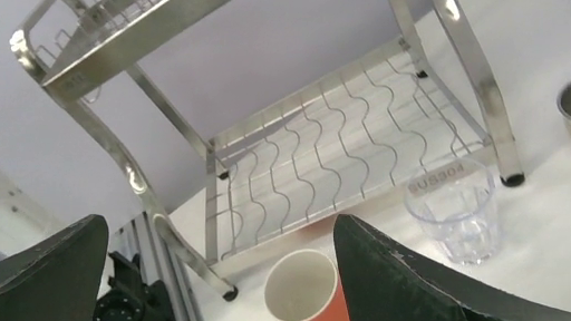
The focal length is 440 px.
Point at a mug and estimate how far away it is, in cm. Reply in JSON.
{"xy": [303, 288], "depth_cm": 47.2}
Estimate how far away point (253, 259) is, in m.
0.56
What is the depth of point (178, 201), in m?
0.90
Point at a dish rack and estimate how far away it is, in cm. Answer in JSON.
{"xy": [334, 146], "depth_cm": 62.7}
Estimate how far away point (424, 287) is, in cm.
8.7
